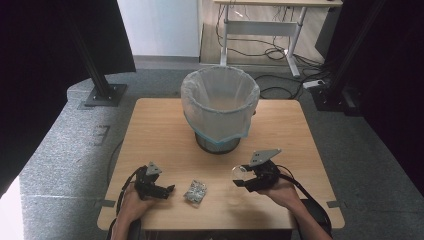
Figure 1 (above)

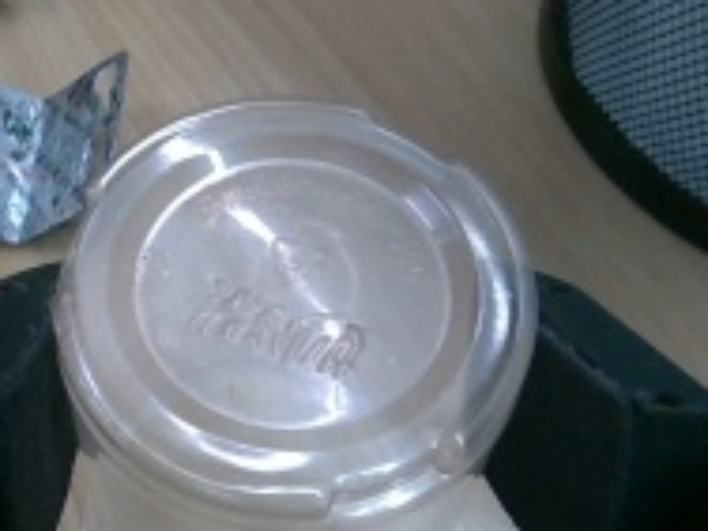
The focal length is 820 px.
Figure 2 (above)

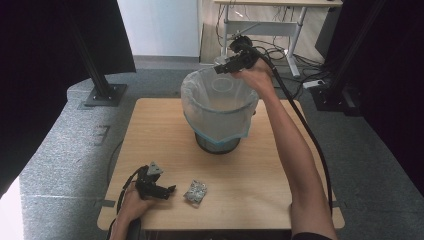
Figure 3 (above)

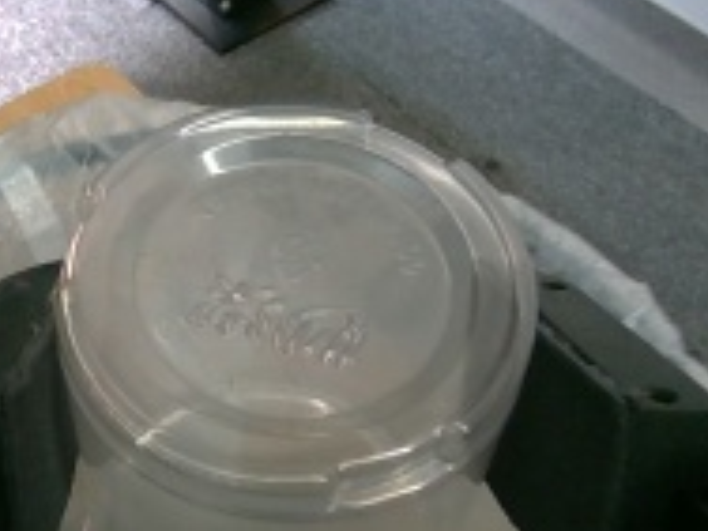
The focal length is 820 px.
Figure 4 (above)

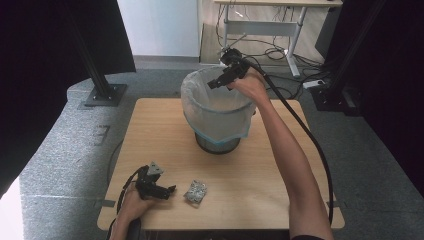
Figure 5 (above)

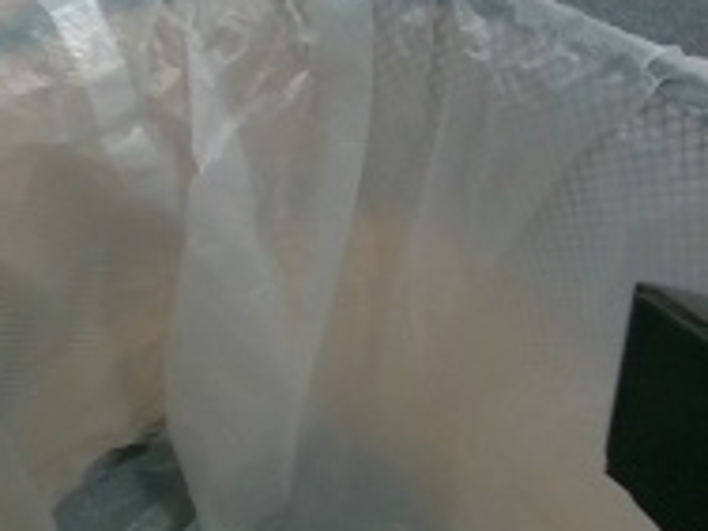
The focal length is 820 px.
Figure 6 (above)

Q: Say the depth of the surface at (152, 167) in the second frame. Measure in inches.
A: about 3.6 inches
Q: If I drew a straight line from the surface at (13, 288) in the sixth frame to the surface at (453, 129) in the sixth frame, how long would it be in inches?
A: about 4.6 inches
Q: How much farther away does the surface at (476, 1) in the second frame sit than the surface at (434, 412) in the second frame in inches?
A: about 9.0 inches
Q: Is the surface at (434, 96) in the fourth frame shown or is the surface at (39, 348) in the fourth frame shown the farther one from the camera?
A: the surface at (434, 96) in the fourth frame shown
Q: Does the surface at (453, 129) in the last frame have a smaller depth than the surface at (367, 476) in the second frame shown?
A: no
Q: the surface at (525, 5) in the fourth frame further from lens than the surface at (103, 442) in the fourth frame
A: yes
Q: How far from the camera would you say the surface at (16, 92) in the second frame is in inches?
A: about 10.2 inches
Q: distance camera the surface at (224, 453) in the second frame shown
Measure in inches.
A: about 3.0 inches
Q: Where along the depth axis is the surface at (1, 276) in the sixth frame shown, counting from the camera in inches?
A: about 7.6 inches
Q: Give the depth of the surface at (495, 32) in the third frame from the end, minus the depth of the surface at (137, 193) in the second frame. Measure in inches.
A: 63.2 inches
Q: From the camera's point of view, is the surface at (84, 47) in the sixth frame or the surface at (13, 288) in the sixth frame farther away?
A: the surface at (13, 288) in the sixth frame
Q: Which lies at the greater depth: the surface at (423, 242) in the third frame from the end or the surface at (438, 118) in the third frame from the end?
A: the surface at (438, 118) in the third frame from the end
